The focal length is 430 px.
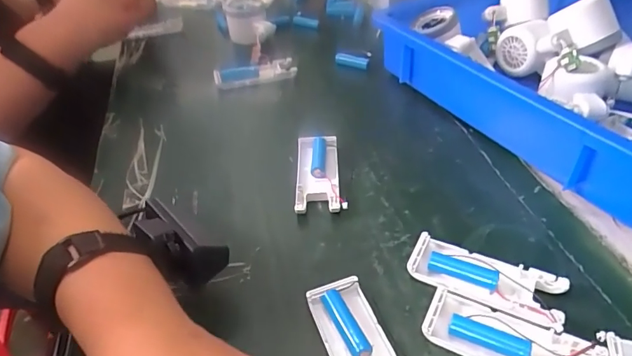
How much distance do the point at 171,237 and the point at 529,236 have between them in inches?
10.76

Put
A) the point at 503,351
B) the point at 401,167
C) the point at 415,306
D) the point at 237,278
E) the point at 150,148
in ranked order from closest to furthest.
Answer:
the point at 503,351
the point at 415,306
the point at 237,278
the point at 401,167
the point at 150,148

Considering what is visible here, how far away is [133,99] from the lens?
1.815ft

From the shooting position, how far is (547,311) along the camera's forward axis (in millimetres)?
287

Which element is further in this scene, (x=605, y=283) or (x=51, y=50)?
(x=51, y=50)

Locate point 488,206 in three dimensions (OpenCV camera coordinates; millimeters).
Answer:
(149, 24, 374)

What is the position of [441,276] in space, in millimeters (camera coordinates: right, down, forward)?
(93, 73, 320)

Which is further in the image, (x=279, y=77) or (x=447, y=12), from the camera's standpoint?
(x=279, y=77)

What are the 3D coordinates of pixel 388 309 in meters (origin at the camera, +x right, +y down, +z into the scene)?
(0.051, 0.093, 0.306)

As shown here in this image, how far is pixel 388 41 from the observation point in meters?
0.495

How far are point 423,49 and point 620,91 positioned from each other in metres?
0.199

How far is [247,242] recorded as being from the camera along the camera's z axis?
14.08 inches

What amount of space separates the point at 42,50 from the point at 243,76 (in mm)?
244

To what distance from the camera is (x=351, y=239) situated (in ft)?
1.174

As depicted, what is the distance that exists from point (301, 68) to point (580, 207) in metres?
0.360

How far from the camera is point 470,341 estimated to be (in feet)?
0.911

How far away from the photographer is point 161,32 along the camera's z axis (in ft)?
2.300

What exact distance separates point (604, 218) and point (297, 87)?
0.360m

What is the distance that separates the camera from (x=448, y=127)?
0.451 meters

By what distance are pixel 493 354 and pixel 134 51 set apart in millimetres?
632

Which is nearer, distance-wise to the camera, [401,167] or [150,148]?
[401,167]

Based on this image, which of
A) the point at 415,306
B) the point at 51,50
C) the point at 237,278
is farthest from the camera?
the point at 51,50

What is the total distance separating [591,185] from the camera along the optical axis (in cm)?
35.3
